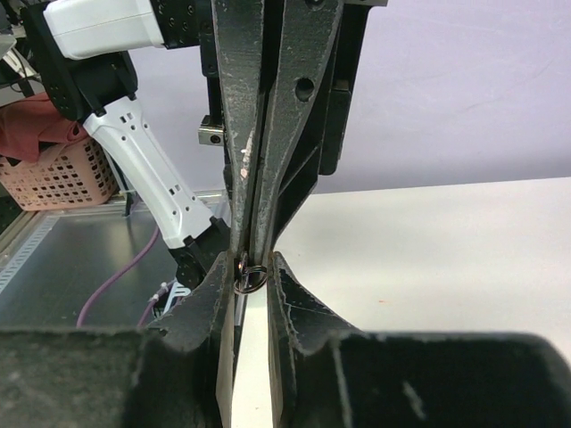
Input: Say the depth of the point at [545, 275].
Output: It's about 0.583 metres away.
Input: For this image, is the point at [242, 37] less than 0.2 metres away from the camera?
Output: Yep.
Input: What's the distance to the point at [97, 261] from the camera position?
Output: Looks like 0.712 metres.
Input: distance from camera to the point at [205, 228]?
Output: The camera is 0.506 metres from the point at [205, 228].
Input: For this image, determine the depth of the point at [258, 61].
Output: It's roughly 0.152 metres from the lens.
